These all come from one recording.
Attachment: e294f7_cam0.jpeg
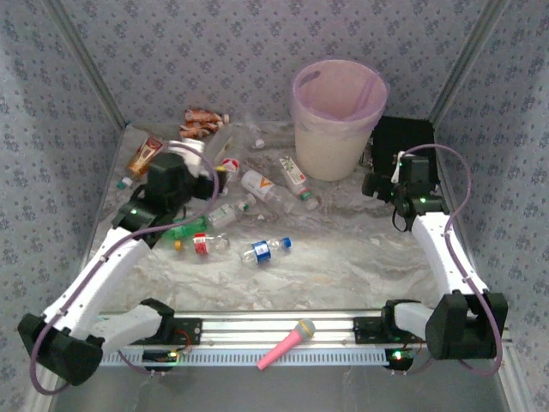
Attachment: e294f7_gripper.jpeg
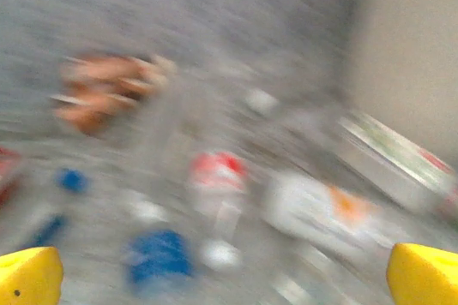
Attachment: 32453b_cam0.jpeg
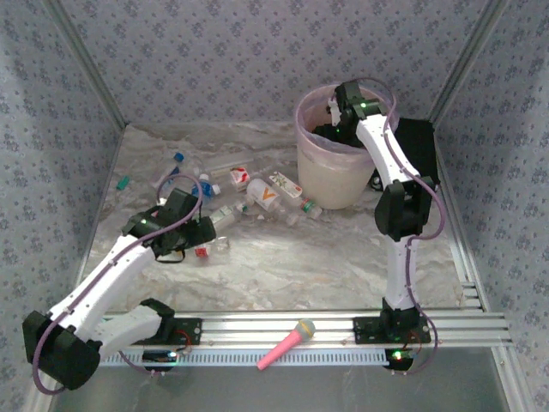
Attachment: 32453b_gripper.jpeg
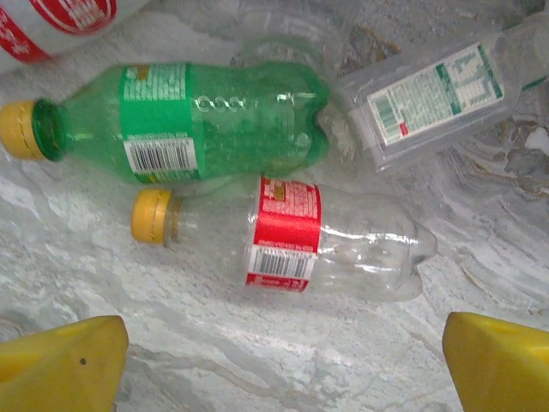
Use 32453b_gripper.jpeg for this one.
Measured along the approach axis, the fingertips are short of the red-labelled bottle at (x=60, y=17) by 119 millimeters.
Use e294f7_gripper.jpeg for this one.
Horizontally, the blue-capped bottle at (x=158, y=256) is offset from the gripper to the left.
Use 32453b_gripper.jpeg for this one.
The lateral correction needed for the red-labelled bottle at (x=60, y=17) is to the left.
